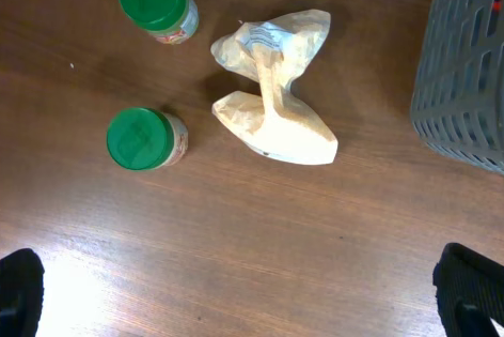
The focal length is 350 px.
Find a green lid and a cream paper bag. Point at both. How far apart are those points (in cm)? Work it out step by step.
Green lid: pixel (140, 129), depth ≈ 35.4 cm
Cream paper bag: pixel (268, 52), depth ≈ 36.3 cm
Offset in the image plane ≈ 15.4 cm
Depth offset = 36.3 - 35.4 = 0.9 cm
Total distance = √(offset in the image plane² + depth offset²) = √(15.4² + 0.9²) = 15.4 cm
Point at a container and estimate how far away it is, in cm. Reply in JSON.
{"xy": [482, 119], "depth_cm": 20.2}
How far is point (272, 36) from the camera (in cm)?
37.1
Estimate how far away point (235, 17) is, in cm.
43.0
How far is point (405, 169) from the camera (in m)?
0.412
